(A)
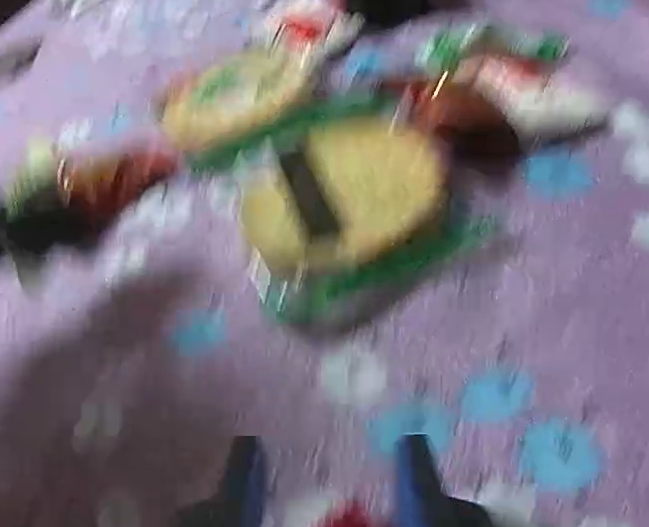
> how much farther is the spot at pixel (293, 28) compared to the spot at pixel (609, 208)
128 mm
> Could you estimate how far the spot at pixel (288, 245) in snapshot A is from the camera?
201 mm
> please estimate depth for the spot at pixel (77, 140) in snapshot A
338 mm
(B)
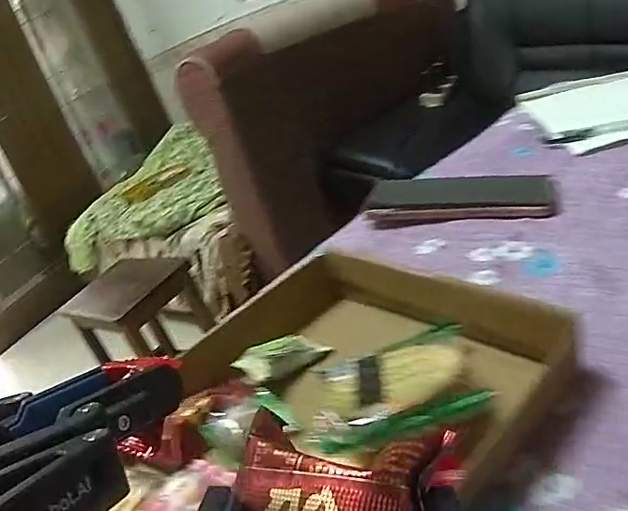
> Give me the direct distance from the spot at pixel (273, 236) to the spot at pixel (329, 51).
523 mm
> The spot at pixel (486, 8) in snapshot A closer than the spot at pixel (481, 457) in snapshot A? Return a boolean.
False
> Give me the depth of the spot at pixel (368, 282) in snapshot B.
388 mm
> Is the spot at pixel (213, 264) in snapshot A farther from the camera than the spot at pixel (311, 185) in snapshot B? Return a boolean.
False
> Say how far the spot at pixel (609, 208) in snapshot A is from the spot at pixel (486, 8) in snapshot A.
166 mm
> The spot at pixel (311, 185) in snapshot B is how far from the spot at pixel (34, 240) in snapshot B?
2077 mm
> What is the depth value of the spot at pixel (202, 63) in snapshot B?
1304 mm
